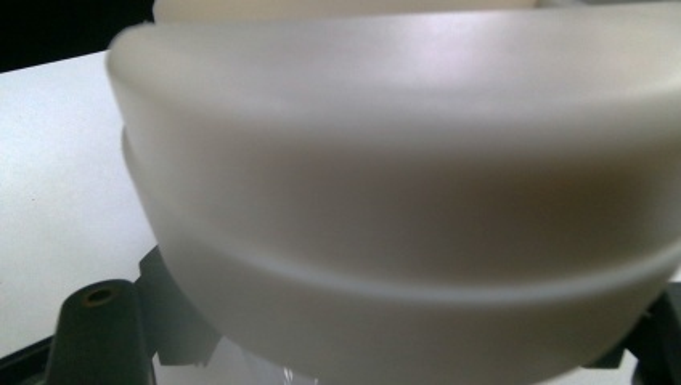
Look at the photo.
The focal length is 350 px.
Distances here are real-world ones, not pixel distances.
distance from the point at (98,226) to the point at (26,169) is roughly 81 millimetres
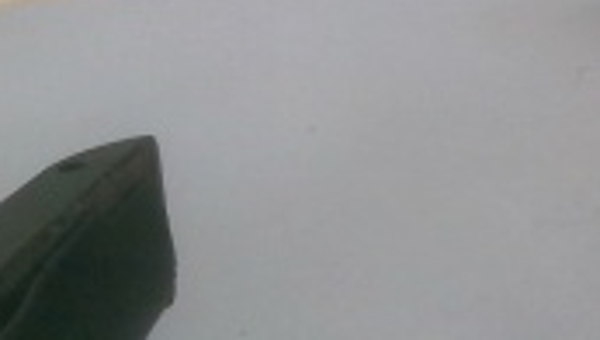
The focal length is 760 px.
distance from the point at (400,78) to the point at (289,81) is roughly 51 millimetres
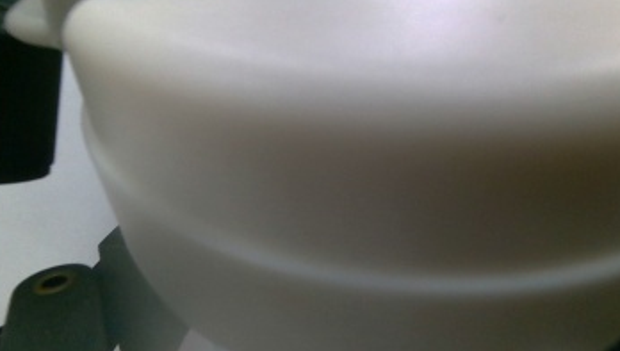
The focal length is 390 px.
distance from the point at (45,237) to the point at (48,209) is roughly 18 millimetres
